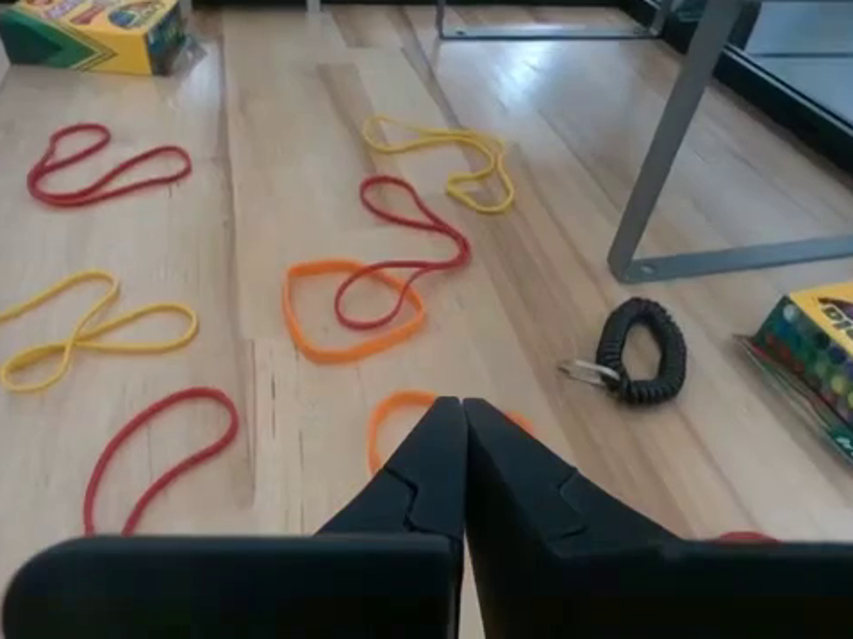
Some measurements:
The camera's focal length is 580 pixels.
If the grey metal stand at x=652, y=270 swapped spots with whatever lies at the centre of the frame, would the grey metal stand at x=652, y=270 head right or left?
[a] left
[b] right

a

To push the black coil at x=639, y=391 off the nearer of the photo's left and right edges, which side of it do I poke, left or right?
[a] right
[b] left

b

Would the NumPy slice img[:, :img.shape[1] // 2] include the part of the grey metal stand at x=652, y=270?
[a] no
[b] yes

a

